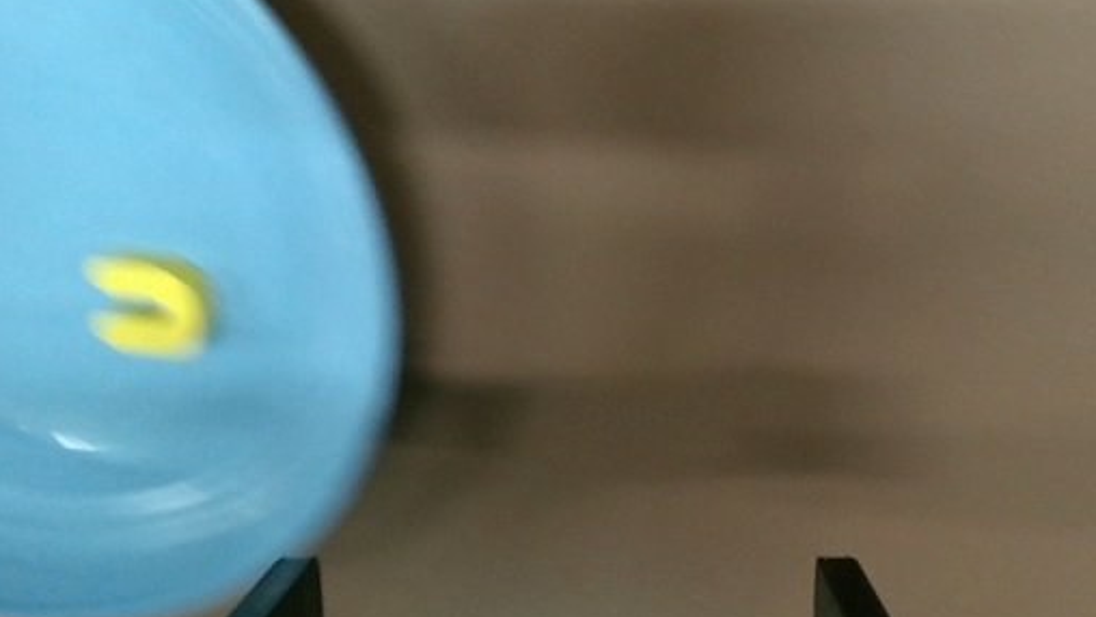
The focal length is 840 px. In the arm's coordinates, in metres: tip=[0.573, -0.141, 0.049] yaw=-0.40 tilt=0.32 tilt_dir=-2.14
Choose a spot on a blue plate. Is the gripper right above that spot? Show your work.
Blue plate: at (165, 357)
Where the gripper would land: (595, 414)
Offset right in the picture ~ -0.107 m
Offset up in the picture ~ 0.019 m
Picture right, in the arm's axes = (cos(yaw), sin(yaw)) = (cos(-0.40), sin(-0.40)) = (0.921, -0.389)
Picture up, in the arm's axes = (-sin(yaw), cos(yaw)) = (0.389, 0.921)
Move = offset right * picture right + offset up * picture up = -0.107 * (0.921, -0.389) + 0.019 * (0.389, 0.921) = (-0.091, 0.059) m
New position = tip + move = (0.573, -0.141) + (-0.091, 0.059) = (0.482, -0.082) m
Length of the move = sqrt((-0.091)**2 + 0.059**2) = 0.108 m
Lined up (within 0.02 m)? 0.108 >= 0.02, so no
